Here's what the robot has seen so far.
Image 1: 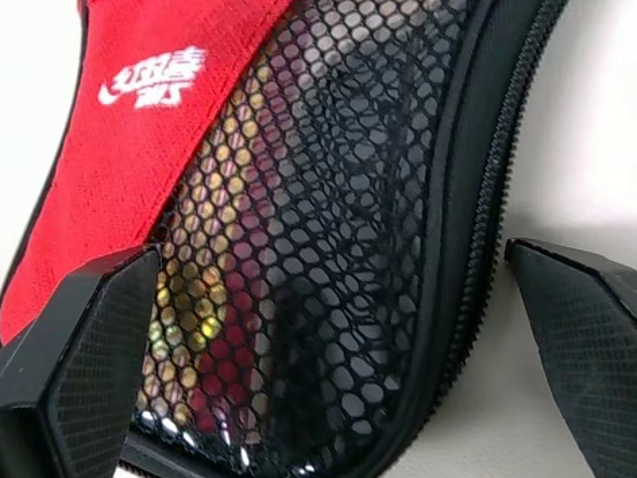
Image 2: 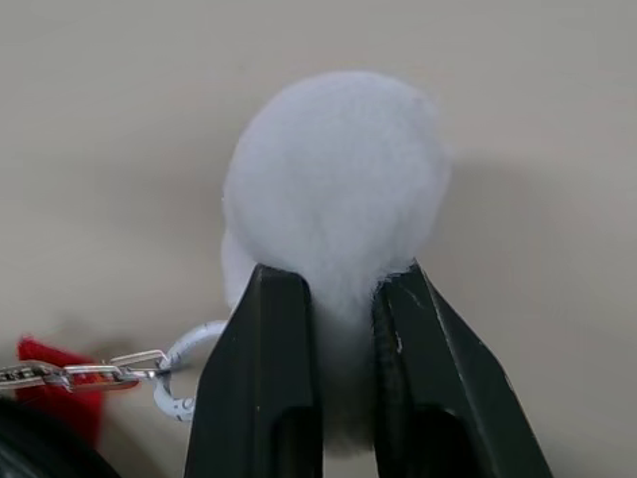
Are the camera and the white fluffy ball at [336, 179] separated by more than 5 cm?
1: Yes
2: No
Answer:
1
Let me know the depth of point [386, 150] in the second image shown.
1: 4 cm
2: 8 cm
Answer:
2
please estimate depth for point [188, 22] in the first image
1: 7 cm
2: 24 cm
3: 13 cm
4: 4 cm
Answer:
3
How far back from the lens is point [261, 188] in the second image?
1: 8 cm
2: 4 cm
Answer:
1
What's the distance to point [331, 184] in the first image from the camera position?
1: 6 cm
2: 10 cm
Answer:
2
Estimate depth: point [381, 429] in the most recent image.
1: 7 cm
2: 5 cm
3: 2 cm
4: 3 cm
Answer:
1
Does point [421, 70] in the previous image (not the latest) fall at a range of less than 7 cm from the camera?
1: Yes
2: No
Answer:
2
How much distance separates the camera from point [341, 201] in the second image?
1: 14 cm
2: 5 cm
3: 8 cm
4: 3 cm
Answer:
3
